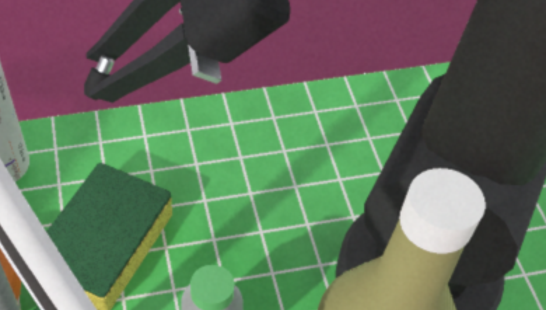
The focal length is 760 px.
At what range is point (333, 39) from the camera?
2.18 m

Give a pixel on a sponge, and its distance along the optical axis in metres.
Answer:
[109, 230], 0.598 metres

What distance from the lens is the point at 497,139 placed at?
1.392ft

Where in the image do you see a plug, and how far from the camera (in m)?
[98, 75], 0.610 m

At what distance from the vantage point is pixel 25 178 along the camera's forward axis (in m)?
0.66

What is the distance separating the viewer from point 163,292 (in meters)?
0.60

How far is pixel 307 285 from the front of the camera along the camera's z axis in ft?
2.03

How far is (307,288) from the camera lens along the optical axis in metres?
0.62

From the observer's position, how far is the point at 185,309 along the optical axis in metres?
0.52
